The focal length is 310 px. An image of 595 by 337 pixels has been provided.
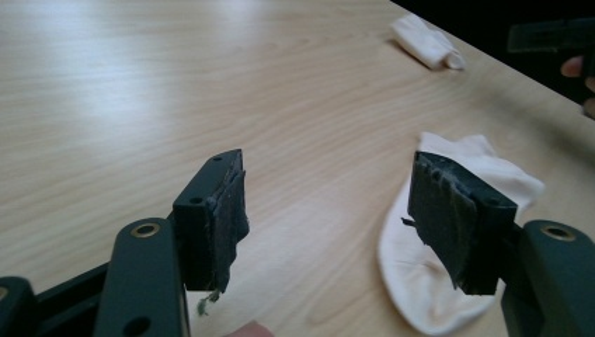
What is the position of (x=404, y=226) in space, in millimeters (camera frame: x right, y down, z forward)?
(65, 35, 185)

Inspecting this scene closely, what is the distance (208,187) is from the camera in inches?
3.07

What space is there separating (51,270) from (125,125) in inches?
3.63

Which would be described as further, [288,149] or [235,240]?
[288,149]

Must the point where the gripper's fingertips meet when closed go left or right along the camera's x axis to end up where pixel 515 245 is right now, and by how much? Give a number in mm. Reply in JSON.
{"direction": "right", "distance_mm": 40}

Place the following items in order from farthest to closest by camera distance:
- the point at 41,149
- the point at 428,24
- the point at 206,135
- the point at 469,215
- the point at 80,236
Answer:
the point at 428,24 > the point at 206,135 > the point at 41,149 > the point at 80,236 > the point at 469,215

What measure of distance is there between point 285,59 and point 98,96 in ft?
0.550

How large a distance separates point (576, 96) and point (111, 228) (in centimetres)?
61.2

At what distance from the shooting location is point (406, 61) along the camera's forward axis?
0.386 meters

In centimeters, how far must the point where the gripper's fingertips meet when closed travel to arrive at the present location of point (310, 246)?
5.7

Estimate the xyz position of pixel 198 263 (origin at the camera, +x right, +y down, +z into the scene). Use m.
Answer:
(-0.024, 0.023, 0.074)

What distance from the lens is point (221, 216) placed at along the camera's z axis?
77 mm

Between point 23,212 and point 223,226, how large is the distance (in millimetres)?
115

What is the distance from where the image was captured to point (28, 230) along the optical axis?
0.422 ft

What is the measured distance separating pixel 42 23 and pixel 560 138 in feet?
1.688

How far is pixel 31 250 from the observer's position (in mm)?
124

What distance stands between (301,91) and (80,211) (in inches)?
7.22

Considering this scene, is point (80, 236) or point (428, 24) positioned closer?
point (80, 236)

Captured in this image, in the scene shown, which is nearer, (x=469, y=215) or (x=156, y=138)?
(x=469, y=215)

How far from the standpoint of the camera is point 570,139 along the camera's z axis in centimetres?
34.8

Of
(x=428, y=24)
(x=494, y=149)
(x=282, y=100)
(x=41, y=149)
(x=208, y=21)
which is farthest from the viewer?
(x=428, y=24)

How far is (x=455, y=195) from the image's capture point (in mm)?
80

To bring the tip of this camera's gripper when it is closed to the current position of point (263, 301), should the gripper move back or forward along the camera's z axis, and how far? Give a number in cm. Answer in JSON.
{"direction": "forward", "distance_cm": 2.1}

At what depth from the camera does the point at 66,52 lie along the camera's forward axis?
0.715 feet

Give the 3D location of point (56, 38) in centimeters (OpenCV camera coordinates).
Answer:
(-18.0, -9.7, 22.6)

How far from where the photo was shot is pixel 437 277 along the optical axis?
6.57 inches

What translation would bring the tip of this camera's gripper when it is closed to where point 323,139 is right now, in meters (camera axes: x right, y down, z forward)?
(0.010, -0.029, 0.113)
